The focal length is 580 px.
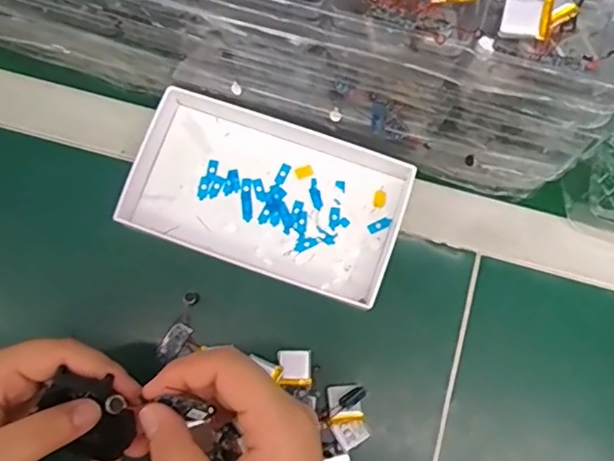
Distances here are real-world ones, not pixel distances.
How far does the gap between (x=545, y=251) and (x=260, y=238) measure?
0.19m

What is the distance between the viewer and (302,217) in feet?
1.29

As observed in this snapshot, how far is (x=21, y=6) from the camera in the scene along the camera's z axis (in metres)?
0.36

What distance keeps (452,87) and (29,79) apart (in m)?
0.30

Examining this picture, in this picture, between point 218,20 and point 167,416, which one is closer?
point 167,416

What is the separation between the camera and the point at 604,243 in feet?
1.30

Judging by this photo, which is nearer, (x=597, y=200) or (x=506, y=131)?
(x=506, y=131)

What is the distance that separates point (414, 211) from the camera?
399mm

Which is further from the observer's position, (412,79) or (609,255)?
(609,255)

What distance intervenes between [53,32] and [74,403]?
24.0cm

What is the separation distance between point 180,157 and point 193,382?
0.19 m

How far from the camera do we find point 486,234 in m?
0.39

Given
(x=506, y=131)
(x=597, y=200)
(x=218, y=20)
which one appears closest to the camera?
(x=218, y=20)

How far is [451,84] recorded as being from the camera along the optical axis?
301 mm

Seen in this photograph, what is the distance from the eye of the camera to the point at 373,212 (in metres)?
0.40

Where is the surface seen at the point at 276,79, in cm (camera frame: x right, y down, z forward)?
(-1.8, -9.0, 34.4)

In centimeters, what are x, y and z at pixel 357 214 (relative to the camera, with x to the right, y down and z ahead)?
(3.4, -1.1, 39.5)

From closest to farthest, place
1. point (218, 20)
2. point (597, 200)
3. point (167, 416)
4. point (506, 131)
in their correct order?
point (167, 416), point (218, 20), point (506, 131), point (597, 200)

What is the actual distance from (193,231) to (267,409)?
0.17 metres

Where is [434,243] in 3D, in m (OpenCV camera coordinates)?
(0.087, 0.009, 0.393)

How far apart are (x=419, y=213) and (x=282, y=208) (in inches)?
3.72

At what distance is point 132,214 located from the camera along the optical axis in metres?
0.39

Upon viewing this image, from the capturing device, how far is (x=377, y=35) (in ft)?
0.95
